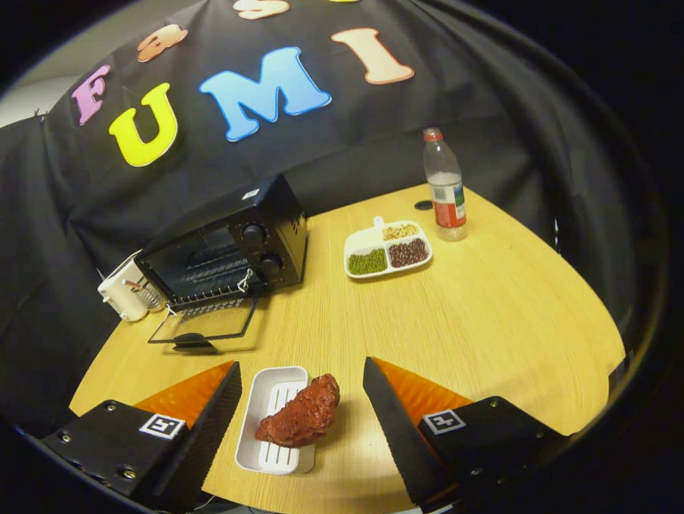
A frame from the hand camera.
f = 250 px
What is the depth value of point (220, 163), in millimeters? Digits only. 608
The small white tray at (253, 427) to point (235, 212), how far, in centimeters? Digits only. 33.0
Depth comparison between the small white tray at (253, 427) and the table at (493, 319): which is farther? table
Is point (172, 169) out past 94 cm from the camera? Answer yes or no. no
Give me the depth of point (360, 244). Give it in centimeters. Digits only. 46.2
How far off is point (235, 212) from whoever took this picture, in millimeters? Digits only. 336
